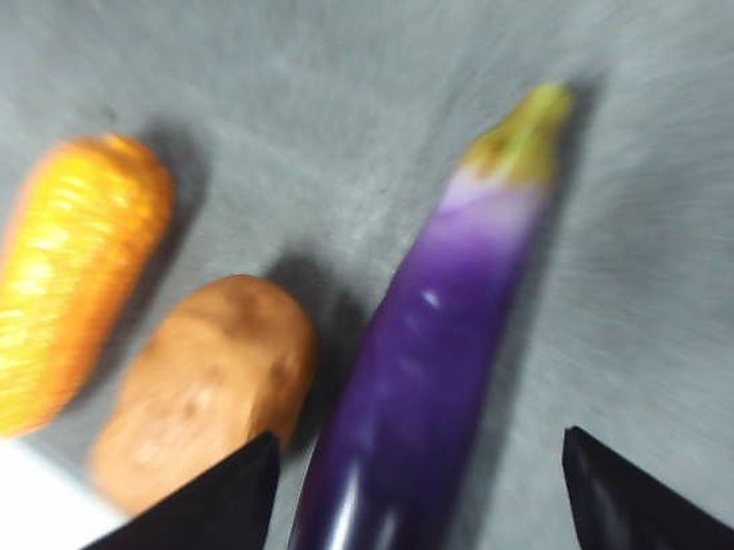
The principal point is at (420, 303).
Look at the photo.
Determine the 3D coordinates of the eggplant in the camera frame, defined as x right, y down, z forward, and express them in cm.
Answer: (0.1, 2.5, 17.6)
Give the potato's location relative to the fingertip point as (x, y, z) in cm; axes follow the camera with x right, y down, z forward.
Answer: (-6.6, -0.3, 6.9)
